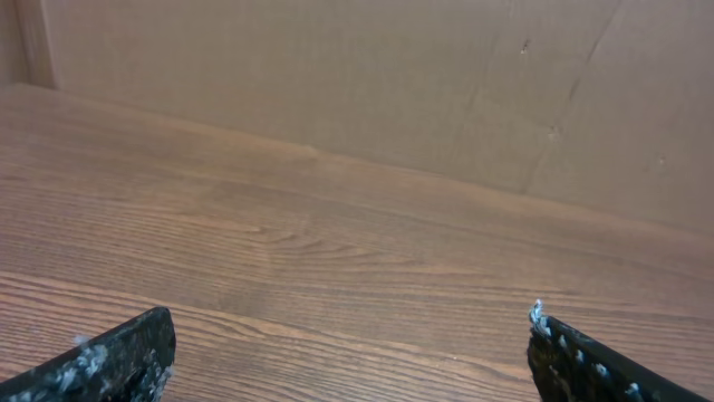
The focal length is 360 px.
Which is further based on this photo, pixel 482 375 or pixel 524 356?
pixel 524 356

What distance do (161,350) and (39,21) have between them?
0.71 m

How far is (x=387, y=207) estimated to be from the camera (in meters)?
0.50

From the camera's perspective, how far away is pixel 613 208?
0.66m

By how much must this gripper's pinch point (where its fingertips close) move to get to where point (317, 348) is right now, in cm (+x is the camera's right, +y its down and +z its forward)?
(-3.2, 8.3, 19.0)

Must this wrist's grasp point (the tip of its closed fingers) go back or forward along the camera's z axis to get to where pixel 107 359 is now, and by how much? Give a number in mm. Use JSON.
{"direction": "back", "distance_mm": 26}

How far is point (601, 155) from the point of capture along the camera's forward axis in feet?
2.00

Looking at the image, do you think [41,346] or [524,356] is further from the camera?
[524,356]

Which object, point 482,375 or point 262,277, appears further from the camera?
point 262,277

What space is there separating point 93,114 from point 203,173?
243mm

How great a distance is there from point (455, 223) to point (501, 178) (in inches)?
7.74

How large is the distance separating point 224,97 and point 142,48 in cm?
14.2

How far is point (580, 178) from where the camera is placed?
629mm

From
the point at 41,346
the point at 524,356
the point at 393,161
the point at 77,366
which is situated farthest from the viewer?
the point at 393,161

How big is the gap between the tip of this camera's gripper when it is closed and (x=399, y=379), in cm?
21.2

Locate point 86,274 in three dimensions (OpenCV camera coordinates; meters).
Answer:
(-0.228, 0.061, 0.301)

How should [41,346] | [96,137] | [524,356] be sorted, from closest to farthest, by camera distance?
[41,346], [524,356], [96,137]

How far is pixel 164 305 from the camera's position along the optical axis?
0.29 meters

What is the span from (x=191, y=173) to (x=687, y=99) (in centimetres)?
74.3

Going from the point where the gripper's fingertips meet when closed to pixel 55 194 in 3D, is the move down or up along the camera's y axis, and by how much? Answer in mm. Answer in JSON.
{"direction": "up", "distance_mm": 41}

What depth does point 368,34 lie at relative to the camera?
1.763ft

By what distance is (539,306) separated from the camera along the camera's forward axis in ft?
1.19

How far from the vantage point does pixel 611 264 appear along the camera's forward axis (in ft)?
1.61

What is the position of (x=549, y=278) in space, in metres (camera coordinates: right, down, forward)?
(0.229, 0.092, 0.433)

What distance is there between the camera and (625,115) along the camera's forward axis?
574mm

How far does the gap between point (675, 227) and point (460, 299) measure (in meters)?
0.55

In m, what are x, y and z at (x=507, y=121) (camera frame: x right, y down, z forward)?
(0.242, -0.131, 0.589)
